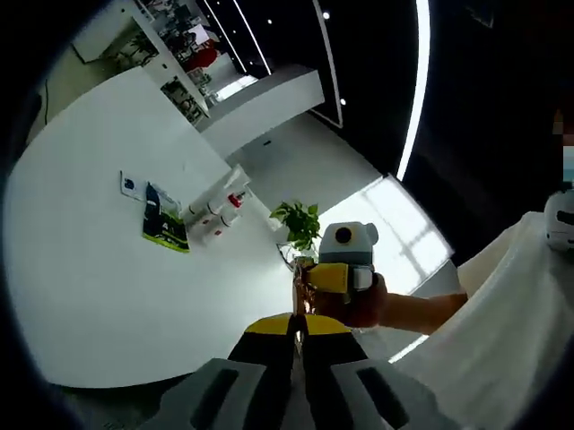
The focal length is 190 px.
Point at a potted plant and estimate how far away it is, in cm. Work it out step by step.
Location: (300, 219)
Opposite edges: (288, 203), (313, 239)
Span in pixels = √((313 − 288)² + (239 − 203)²) = 44 px
Physical span ≈ 30.9 cm
Depth = focal length × physical span / span in pixels = 190 × 30.9 / 44 = 133.4 cm
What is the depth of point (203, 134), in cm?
231.7
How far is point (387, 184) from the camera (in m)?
2.83
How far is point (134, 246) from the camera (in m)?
0.21
